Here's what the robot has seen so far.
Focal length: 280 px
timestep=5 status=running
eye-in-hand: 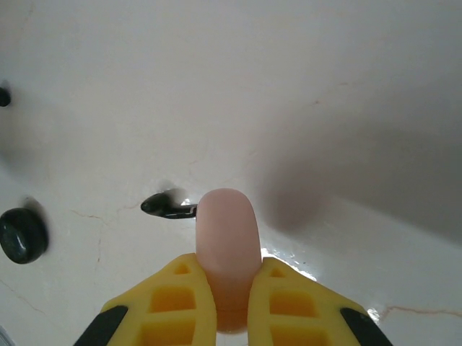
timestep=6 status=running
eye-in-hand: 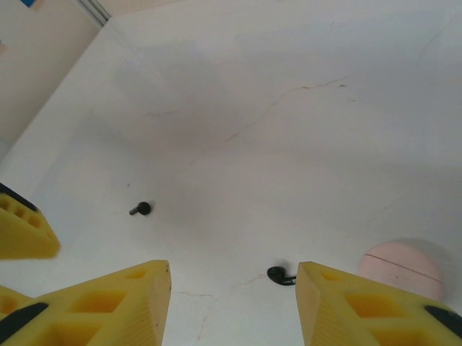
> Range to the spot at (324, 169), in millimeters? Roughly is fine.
approximately 265 mm
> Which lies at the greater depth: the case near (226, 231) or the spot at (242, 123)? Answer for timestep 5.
the spot at (242, 123)
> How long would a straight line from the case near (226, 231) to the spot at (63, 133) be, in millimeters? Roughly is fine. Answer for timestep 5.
approximately 180 mm
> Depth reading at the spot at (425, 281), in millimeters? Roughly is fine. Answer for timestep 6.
approximately 175 mm
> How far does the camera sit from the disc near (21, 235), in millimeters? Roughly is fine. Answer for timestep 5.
approximately 229 mm
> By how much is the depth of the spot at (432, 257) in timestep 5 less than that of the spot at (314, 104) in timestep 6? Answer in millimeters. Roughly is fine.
199 mm
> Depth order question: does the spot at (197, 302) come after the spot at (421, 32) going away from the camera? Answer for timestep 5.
nope
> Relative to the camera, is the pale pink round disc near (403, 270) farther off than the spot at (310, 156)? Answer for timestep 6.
nope
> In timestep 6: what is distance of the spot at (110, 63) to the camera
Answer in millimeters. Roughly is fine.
approximately 618 mm
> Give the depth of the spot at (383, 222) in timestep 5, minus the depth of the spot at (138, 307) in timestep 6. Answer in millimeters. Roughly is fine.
49 mm
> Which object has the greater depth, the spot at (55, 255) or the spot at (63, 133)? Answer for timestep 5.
the spot at (55, 255)
